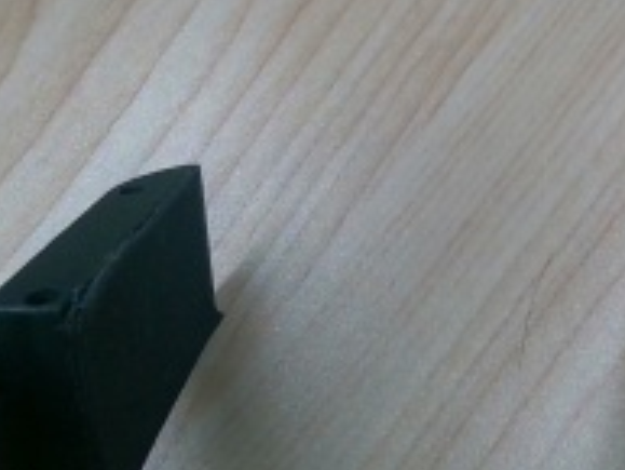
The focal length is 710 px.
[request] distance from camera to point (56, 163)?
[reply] approximately 12.2cm
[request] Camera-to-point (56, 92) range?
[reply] approximately 12.8cm
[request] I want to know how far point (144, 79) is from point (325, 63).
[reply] approximately 3.2cm
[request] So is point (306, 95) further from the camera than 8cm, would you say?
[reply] yes
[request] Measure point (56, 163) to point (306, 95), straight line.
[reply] approximately 4.3cm
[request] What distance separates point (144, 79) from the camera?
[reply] approximately 12.7cm
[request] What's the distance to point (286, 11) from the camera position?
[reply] approximately 13.0cm
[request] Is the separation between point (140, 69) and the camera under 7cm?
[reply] no
